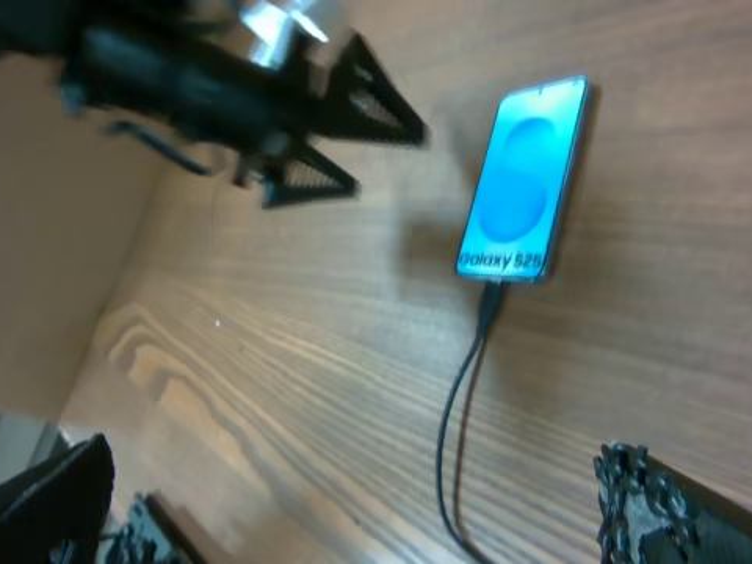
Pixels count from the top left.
Lateral offset, tool tip to the phone at (509, 237)?
Answer: Roughly 10.0 centimeters right for the phone at (509, 237).
Give the depth of the phone at (509, 237) relative to the camera.
Answer: Approximately 33.6 centimeters.
